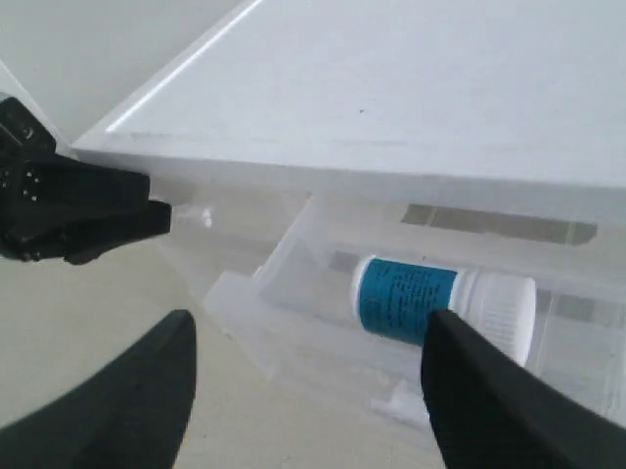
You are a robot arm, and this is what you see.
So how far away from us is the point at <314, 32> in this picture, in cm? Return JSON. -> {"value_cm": 33.9}
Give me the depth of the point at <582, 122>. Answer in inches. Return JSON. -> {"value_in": 7.0}
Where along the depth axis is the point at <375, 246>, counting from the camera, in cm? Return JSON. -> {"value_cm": 27.4}
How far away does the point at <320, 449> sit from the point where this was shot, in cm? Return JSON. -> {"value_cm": 36.8}
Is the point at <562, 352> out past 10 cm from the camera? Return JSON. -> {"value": true}
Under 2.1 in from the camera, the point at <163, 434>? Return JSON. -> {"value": false}
